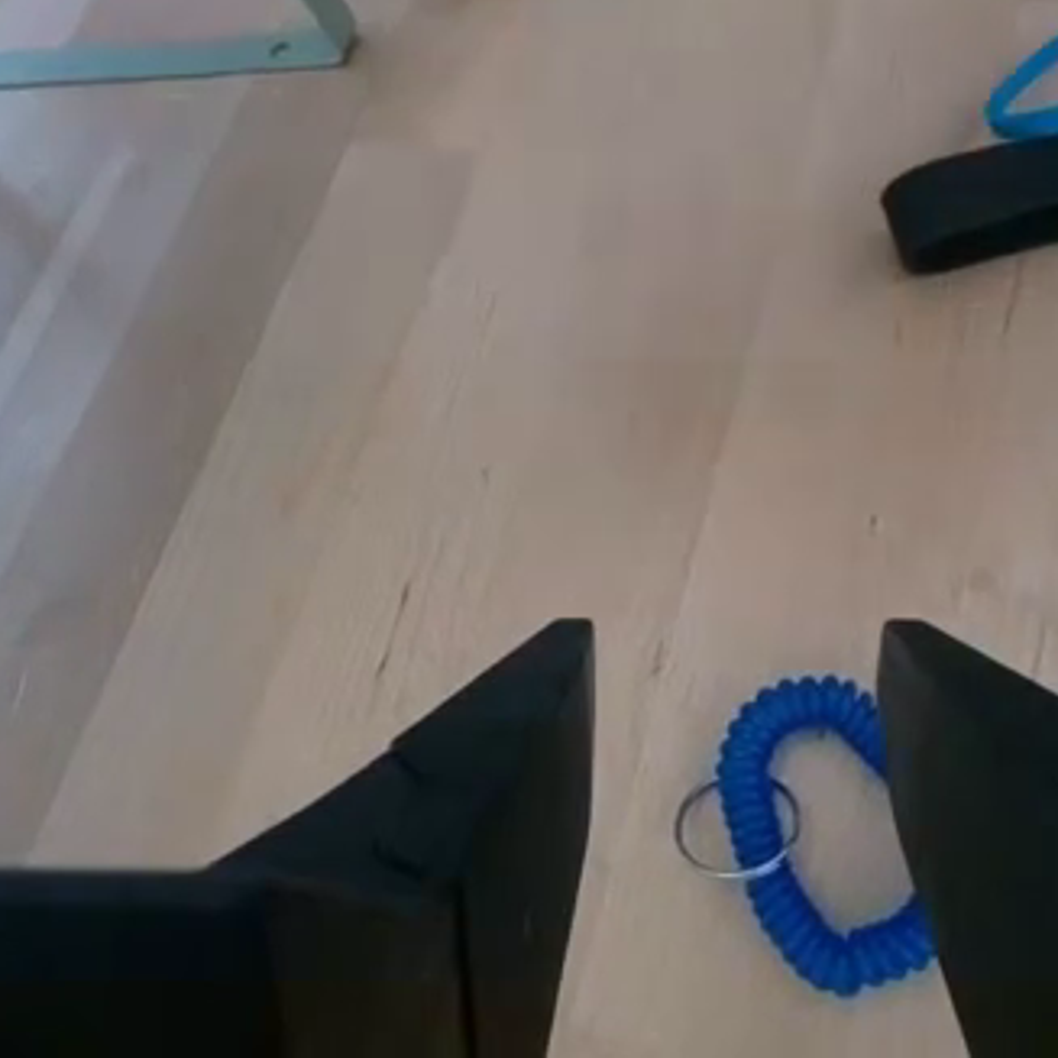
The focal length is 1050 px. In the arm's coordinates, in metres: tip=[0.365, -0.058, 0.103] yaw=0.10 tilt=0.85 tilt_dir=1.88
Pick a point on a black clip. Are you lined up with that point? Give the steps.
Black clip: at (1017, 195)
Going straight down, the gripper lands at: (821, 837)
Error right in the image ≈ 0.057 m
Error up in the image ≈ 0.132 m
Image right, in the arm's axes = (cos(yaw), sin(yaw)) = (cos(0.10), sin(0.10)) = (0.995, 0.100)
Image up, in the arm's axes = (-sin(yaw), cos(yaw)) = (-0.100, 0.995)
Move = error right × image right + error up × image up = 0.057 × (0.995, 0.100) + 0.132 × (-0.100, 0.995) = (0.044, 0.137) m
Target = tip + move = (0.365, -0.058) + (0.044, 0.137) = (0.409, 0.079) m
Length of the move = √(0.044² + 0.137²) = 0.144 m
Lined up (within 0.02 m)? 0.144 ≥ 0.02, so no
